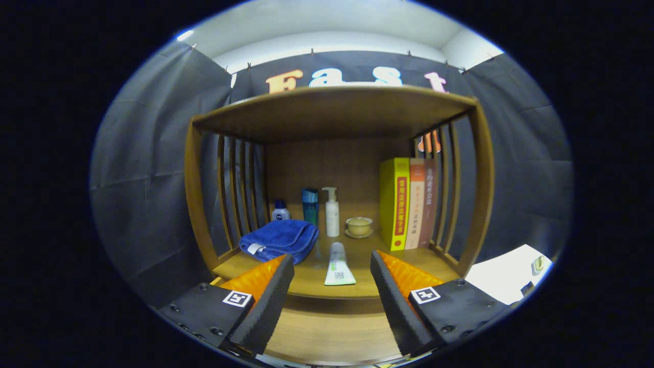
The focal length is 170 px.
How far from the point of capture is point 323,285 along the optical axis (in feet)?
1.028

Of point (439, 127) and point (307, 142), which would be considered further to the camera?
point (307, 142)

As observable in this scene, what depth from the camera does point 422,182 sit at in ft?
1.386

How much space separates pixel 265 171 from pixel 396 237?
543mm

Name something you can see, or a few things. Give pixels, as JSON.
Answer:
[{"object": "tube", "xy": [339, 265]}]

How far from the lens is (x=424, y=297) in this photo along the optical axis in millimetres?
61

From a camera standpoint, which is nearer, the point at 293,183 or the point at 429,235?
the point at 429,235

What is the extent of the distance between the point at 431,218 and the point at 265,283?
1.622 feet

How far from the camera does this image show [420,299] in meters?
0.060

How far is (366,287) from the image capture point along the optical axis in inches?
11.82

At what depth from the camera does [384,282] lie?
94 mm

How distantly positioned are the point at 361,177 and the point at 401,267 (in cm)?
50.2

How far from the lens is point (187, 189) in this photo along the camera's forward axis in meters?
0.292

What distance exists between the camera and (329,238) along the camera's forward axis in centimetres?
54.4

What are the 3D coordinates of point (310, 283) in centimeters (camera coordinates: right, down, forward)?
(-4.6, 23.9, 31.8)

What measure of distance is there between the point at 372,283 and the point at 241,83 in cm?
121.6

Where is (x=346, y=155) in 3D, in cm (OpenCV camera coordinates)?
(5.5, -14.5, 59.0)

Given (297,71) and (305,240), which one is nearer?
(305,240)
